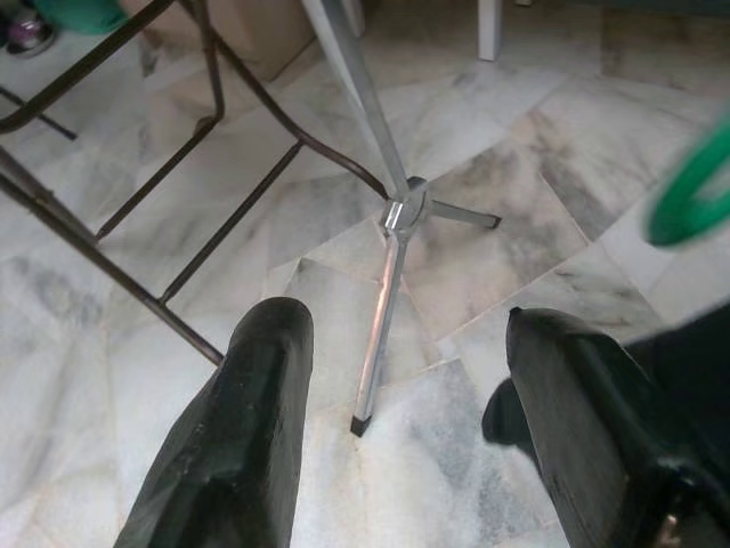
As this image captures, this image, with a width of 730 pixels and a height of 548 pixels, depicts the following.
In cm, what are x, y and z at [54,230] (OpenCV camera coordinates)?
(-43.7, -6.2, 64.0)

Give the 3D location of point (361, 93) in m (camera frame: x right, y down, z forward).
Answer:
(-0.008, -0.157, 0.401)

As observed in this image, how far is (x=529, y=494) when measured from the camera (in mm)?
610

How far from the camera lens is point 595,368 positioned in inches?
2.76

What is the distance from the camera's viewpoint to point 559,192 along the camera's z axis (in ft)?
2.74

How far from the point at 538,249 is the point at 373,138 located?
0.45 meters

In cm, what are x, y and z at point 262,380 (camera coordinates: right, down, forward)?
(-1.6, 1.5, 6.8)

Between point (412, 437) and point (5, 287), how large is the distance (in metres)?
0.96

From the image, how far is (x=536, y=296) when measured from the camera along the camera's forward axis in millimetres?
744

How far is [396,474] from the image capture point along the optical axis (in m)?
0.66

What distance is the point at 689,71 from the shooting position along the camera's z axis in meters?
0.91

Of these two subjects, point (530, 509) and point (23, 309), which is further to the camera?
point (23, 309)

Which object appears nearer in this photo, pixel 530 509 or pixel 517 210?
pixel 530 509

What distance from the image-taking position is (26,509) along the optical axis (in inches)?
29.75

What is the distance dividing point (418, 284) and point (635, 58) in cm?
67.8

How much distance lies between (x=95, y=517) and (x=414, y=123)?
923 mm

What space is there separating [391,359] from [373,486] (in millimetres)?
188

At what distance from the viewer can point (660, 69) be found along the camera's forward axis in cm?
92.8

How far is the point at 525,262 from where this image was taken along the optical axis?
0.78 meters

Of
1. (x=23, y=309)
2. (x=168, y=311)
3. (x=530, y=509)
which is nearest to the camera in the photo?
(x=530, y=509)

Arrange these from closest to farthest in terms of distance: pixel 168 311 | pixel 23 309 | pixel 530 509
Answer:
1. pixel 530 509
2. pixel 168 311
3. pixel 23 309

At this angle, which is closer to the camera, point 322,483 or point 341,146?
point 322,483

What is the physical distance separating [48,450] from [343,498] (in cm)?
53.9
